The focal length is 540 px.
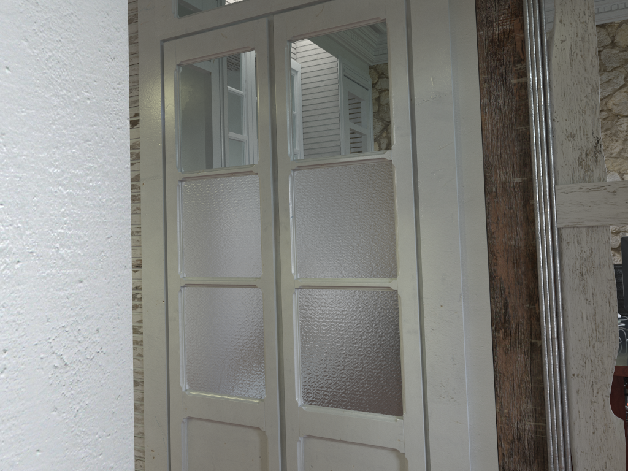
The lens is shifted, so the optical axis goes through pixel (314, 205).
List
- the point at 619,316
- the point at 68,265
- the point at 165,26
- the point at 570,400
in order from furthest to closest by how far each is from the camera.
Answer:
the point at 619,316
the point at 165,26
the point at 570,400
the point at 68,265

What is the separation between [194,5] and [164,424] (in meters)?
1.65

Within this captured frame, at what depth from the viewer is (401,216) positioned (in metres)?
1.71

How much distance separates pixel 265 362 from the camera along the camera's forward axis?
192 cm

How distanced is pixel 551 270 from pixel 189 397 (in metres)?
1.38

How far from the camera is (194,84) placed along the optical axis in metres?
2.12

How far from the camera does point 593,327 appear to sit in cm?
147

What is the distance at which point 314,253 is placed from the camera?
1.86m

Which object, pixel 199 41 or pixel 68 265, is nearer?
pixel 68 265

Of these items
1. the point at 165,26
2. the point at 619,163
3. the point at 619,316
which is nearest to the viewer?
the point at 165,26

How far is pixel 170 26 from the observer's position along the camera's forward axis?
2.17 metres

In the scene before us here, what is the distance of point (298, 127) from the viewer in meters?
1.91

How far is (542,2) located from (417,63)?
387mm

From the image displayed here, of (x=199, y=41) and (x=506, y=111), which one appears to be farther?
(x=199, y=41)

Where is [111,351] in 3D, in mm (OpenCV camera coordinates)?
(-130, 94, 348)

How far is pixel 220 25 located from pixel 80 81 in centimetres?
184

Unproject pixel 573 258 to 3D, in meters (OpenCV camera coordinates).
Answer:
(0.72, 0.15, 1.50)

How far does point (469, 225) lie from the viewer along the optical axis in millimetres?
1627

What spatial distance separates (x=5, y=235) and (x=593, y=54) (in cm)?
159

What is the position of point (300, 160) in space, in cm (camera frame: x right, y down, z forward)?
(-5, -15, 189)

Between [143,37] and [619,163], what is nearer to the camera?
[143,37]

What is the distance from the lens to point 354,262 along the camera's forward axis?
179 cm

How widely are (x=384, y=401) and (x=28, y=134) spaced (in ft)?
5.31
